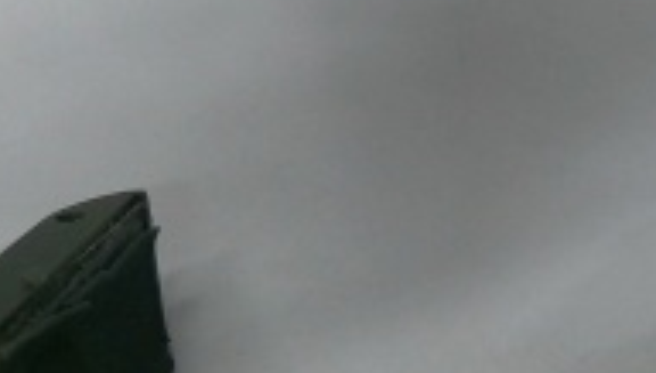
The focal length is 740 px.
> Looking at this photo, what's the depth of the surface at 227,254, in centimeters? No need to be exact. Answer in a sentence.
The camera is separated from the surface at 227,254 by 11 cm.
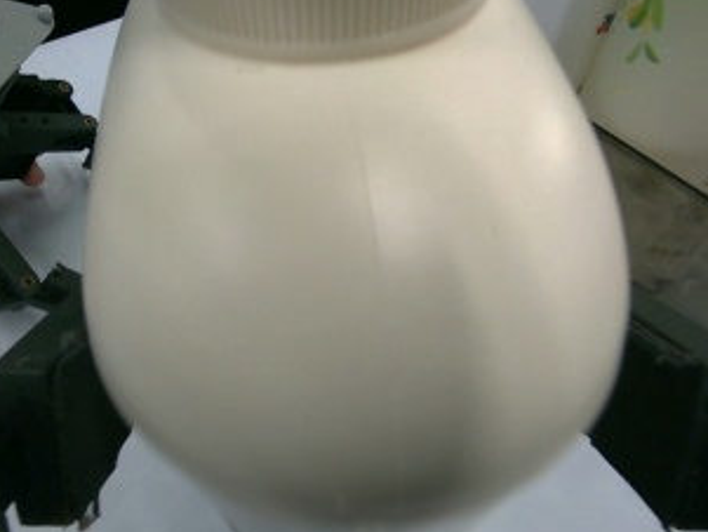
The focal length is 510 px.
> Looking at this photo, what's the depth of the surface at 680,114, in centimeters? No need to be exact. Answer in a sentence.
The camera is separated from the surface at 680,114 by 18 cm.
